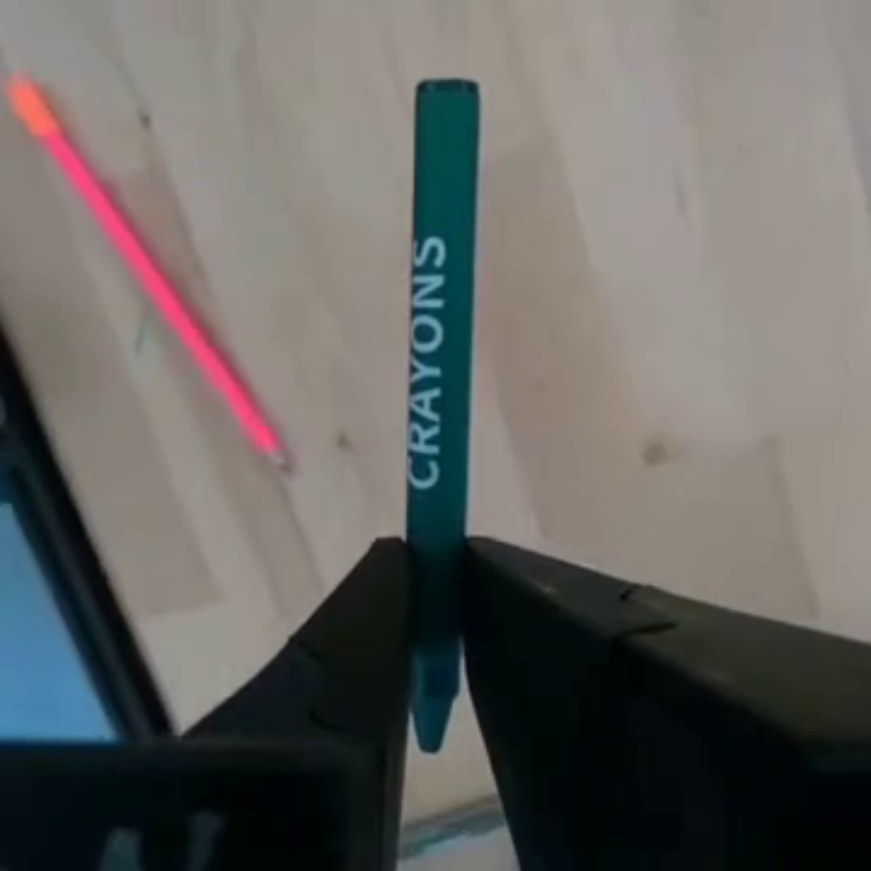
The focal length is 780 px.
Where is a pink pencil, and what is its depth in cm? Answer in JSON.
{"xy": [146, 267], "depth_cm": 31.3}
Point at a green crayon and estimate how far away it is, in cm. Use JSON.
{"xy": [431, 364], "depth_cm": 9.7}
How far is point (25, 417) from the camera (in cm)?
34.3
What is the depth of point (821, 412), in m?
0.286
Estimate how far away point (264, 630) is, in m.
0.353
